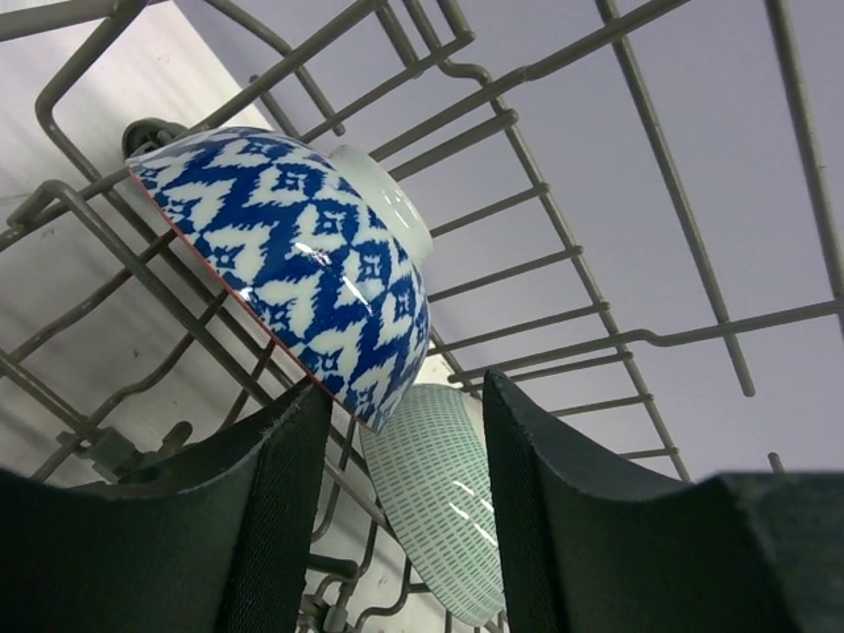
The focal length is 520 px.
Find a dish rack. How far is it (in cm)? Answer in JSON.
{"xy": [292, 66], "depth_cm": 18.7}
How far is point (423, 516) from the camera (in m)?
0.192
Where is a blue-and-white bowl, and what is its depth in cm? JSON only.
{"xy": [314, 238], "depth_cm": 11.7}
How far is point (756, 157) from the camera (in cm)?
26.5
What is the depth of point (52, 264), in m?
0.189
